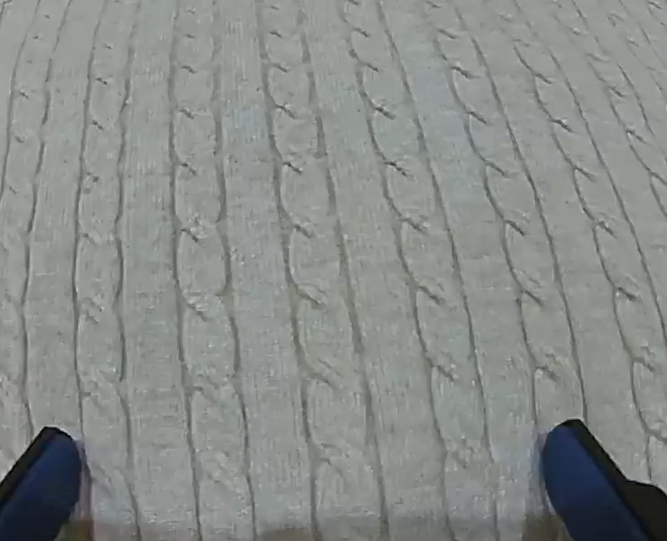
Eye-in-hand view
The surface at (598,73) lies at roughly 181 millimetres from the camera.
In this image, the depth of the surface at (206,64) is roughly 175 millimetres.
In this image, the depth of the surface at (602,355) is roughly 128 millimetres.
